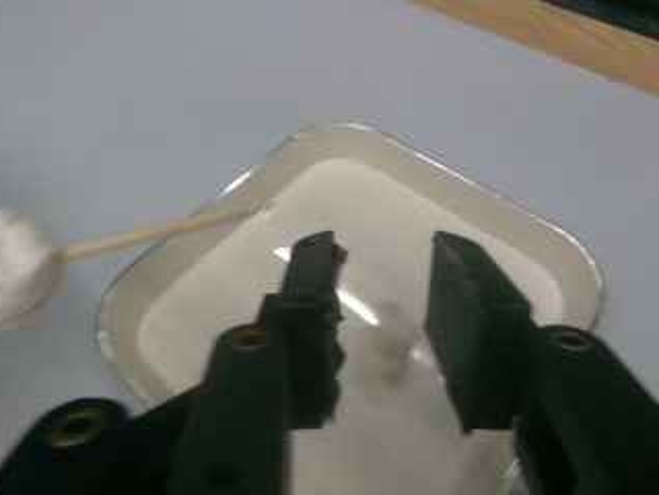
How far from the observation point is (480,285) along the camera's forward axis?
0.266 feet

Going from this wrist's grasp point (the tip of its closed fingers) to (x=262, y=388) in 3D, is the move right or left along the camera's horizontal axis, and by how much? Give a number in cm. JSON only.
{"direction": "left", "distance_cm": 2.0}

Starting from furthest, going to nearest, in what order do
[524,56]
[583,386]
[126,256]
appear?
[524,56] → [126,256] → [583,386]

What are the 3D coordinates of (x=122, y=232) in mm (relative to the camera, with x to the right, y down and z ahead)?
(-97, -7, 212)

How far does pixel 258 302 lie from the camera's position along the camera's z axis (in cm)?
18.6

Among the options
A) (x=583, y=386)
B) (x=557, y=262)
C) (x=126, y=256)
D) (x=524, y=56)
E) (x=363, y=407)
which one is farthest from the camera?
(x=524, y=56)

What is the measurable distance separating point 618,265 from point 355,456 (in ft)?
0.45

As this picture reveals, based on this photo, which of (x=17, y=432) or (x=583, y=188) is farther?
(x=583, y=188)

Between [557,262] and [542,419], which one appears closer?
[542,419]

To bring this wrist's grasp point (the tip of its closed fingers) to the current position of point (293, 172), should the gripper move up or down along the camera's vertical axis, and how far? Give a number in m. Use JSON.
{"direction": "up", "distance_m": 0.043}

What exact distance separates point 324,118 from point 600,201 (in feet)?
0.48

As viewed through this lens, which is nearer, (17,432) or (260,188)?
(17,432)

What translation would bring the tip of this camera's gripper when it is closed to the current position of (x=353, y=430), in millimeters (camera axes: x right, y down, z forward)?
(-3, 57, 43)

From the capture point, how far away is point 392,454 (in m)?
0.15

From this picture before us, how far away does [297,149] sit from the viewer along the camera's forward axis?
217mm

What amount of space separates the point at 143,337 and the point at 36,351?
0.04m

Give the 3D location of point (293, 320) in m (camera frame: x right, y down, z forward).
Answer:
(-0.006, 0.013, 0.078)

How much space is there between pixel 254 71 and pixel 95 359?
0.627 ft

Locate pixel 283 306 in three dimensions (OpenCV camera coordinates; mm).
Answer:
(-8, 10, 78)

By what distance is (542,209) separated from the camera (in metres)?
0.21

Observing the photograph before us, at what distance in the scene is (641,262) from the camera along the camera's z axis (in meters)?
0.19

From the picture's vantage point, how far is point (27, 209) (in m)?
0.22

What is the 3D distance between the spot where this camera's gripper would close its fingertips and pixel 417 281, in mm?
80

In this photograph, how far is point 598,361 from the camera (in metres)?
0.07

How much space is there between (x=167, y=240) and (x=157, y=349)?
0.04 m

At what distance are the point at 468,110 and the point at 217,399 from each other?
233 mm

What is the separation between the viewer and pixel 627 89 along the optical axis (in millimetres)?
255
